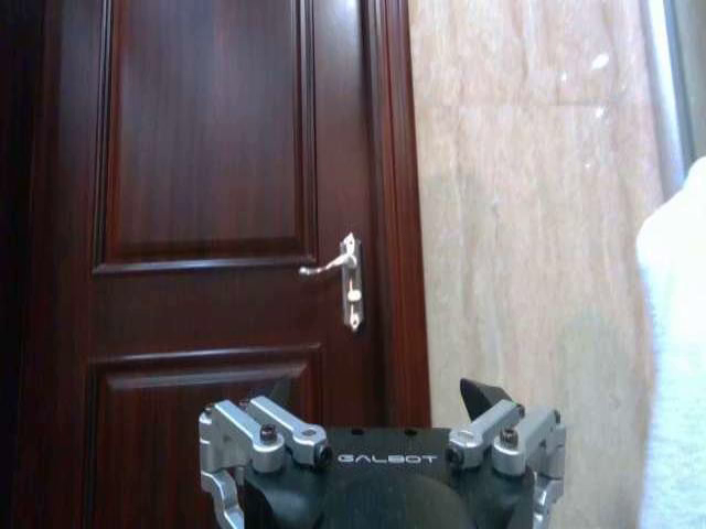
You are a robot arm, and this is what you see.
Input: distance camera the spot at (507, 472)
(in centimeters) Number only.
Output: 12.4
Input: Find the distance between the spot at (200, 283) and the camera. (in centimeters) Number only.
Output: 71.9
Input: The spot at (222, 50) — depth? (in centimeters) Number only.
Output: 77.6
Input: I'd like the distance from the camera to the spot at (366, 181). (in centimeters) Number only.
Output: 76.6
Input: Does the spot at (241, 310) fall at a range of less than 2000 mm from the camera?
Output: yes
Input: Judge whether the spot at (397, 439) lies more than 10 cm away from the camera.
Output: yes
